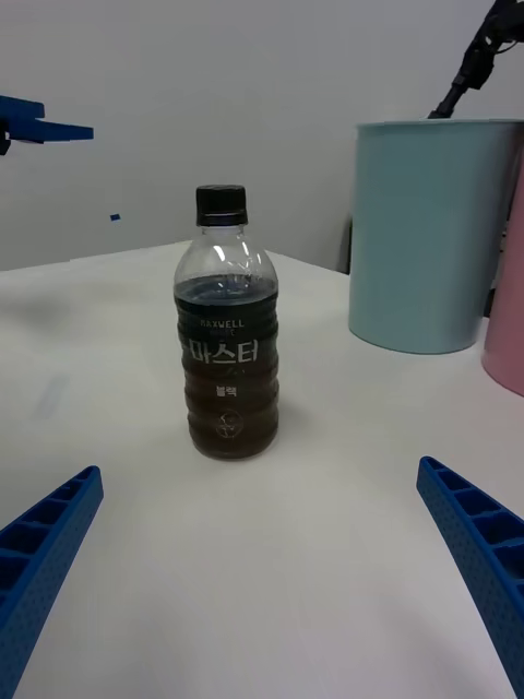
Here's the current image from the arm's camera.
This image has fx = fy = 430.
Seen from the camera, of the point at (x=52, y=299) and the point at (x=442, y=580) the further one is the point at (x=52, y=299).
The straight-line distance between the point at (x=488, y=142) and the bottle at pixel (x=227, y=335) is 11.4 inches.
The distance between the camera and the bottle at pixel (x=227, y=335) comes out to 10.3 inches.
